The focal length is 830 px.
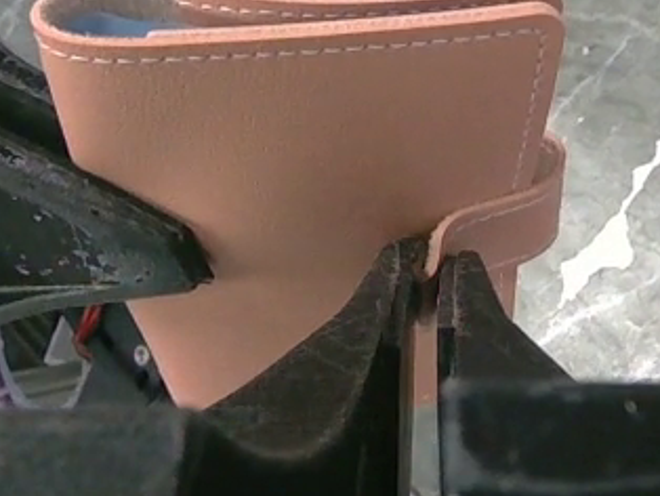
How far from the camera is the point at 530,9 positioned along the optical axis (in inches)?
4.47

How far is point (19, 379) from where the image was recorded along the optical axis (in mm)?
513

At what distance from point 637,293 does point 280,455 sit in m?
0.256

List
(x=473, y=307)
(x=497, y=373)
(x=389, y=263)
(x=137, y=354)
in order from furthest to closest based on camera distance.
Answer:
(x=137, y=354) > (x=389, y=263) > (x=473, y=307) > (x=497, y=373)

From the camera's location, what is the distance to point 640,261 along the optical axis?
275 millimetres

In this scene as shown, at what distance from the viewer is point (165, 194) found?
0.138 metres

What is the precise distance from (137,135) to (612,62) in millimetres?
203

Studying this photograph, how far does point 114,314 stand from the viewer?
448 millimetres

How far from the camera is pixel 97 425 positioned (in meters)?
0.036

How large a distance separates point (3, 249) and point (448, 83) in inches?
3.24

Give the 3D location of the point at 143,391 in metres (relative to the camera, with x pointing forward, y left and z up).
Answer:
(0.434, 0.089, -0.069)

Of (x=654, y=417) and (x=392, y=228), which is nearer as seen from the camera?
(x=654, y=417)

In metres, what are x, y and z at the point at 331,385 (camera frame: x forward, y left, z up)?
(0.088, 0.000, -0.014)

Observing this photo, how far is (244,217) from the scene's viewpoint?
0.458ft

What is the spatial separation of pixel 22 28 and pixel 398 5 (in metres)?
0.451

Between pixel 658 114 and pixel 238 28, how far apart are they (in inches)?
7.82

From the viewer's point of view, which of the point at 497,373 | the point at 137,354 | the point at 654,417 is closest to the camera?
the point at 654,417

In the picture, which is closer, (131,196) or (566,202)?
(131,196)

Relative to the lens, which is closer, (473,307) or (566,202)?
(473,307)

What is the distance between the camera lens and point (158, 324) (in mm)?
162

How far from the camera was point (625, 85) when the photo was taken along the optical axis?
0.904 ft

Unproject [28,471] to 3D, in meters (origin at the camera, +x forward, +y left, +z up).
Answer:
(0.035, 0.011, -0.009)
